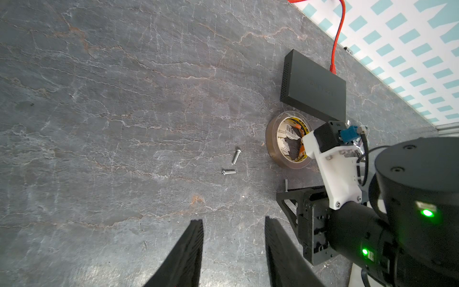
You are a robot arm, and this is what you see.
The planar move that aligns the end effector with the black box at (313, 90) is seven inches to the right and one inch up.
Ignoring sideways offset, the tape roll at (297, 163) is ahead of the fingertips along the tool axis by seven inches.
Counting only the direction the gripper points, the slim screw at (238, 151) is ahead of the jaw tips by six inches.
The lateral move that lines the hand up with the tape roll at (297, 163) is five inches to the right.
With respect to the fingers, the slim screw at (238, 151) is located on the right.
